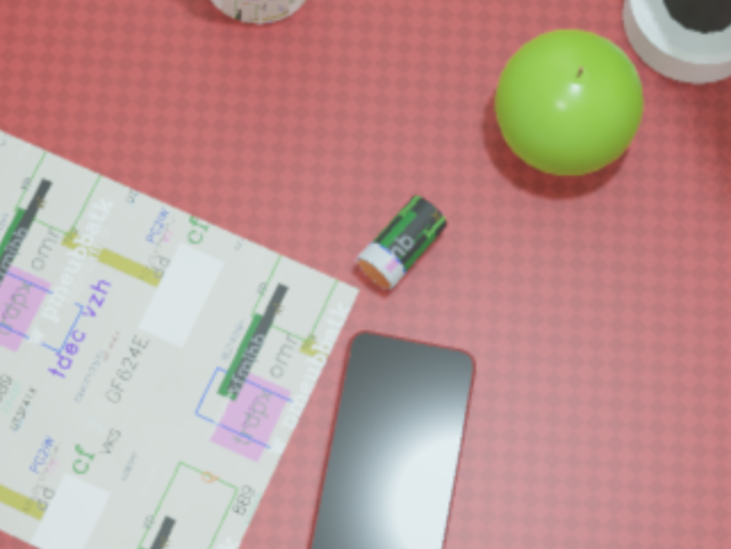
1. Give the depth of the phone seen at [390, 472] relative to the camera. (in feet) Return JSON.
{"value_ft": 4.7}
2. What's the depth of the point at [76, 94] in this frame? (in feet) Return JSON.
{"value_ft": 4.9}
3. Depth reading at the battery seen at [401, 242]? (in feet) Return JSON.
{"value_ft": 4.8}
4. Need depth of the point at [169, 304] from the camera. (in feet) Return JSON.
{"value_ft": 4.8}
